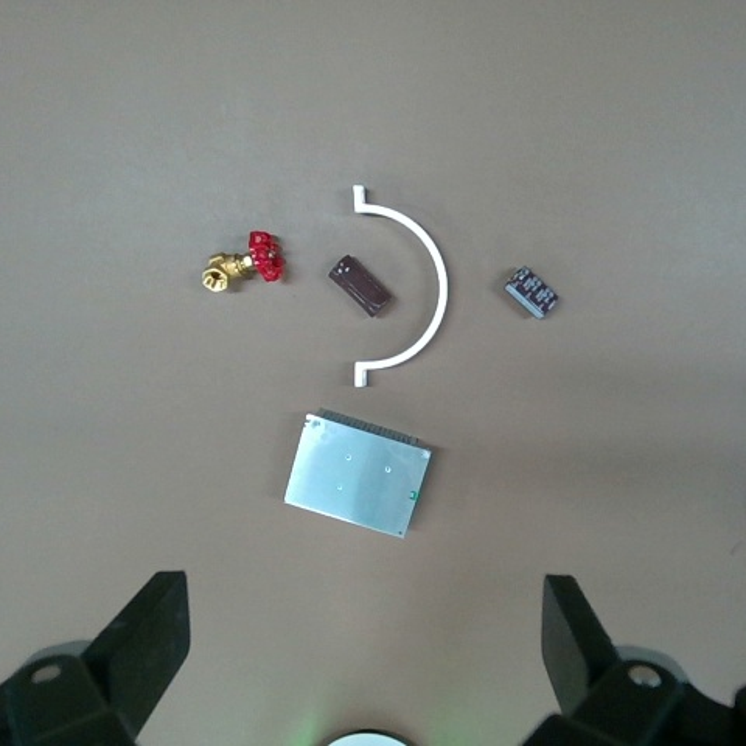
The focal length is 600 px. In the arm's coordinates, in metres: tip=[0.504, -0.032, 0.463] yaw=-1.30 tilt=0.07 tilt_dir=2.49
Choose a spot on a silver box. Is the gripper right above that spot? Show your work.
Silver box: at (358, 473)
Spot straight below the gripper: (417, 380)
Offset right in the image: about -0.061 m
Offset up in the image: about -0.089 m
Image right, in the arm's axes = (cos(yaw), sin(yaw)) = (cos(-1.30), sin(-1.30)) = (0.267, -0.964)
Image up, in the arm's axes = (-sin(yaw), cos(yaw)) = (0.964, 0.267)
Move = offset right * image right + offset up * image up = -0.061 * (0.267, -0.964) + (-0.089) * (0.964, 0.267) = (-0.102, 0.035) m
New position = tip + move = (0.504, -0.032) + (-0.102, 0.035) = (0.402, 0.003) m
Distance to move = sqrt((-0.102)^2 + 0.035^2) = 0.108 m
Lined up (within 0.02 m)? 0.108 >= 0.02, so no
